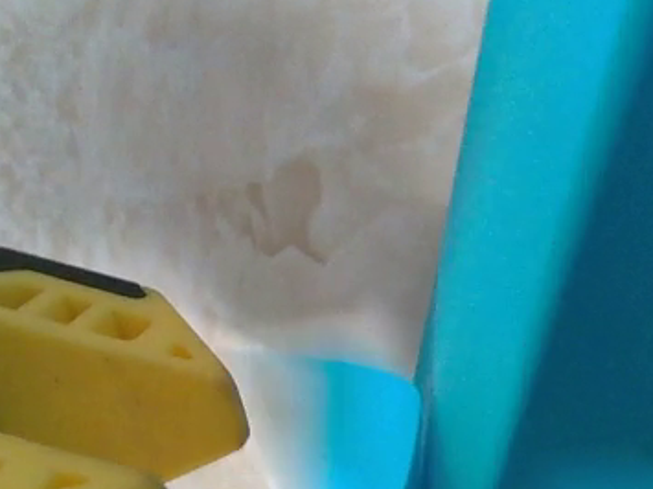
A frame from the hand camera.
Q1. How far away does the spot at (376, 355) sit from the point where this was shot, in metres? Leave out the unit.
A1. 0.161

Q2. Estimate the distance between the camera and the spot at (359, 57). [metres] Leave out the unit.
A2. 0.168

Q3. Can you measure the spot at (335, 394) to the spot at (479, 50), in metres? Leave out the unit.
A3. 0.087

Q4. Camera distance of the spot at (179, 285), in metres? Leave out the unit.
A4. 0.257

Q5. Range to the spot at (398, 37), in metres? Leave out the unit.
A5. 0.156

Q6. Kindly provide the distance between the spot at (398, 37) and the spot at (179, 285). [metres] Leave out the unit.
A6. 0.134

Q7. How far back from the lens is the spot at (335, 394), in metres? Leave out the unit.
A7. 0.175

